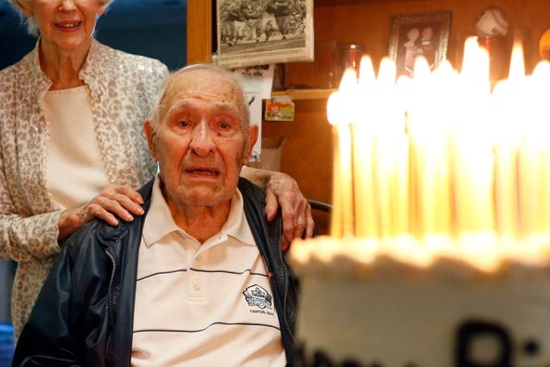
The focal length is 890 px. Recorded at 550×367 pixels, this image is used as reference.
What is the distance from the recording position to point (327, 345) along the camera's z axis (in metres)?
0.73

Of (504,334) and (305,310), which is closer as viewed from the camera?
(504,334)

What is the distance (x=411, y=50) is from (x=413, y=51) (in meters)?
0.01

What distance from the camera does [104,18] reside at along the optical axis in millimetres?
8724

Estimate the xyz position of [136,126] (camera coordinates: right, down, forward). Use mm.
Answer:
(-347, -141, 2274)

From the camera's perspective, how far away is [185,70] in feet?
6.80

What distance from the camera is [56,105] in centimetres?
229

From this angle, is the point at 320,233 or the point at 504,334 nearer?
the point at 504,334

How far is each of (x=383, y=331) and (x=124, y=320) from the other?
113cm

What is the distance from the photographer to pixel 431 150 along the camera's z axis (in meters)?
0.75

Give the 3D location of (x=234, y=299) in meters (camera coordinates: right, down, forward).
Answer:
(-0.08, 0.24, 1.82)

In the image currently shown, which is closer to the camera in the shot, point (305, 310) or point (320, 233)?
point (305, 310)

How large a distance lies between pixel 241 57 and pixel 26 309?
1.12 m

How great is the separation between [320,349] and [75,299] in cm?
115

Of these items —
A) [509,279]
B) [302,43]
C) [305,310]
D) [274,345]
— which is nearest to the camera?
[509,279]

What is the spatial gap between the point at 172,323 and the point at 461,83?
3.59ft

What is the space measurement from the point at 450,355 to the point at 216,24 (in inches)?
98.1

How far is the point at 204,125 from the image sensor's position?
196 centimetres

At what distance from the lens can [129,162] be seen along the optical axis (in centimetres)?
224

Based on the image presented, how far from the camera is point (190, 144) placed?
194 centimetres

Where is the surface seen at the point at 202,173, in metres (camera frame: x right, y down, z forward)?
(-0.16, -0.02, 1.93)

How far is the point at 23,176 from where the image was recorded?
7.30ft

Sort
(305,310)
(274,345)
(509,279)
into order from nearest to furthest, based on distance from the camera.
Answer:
(509,279), (305,310), (274,345)
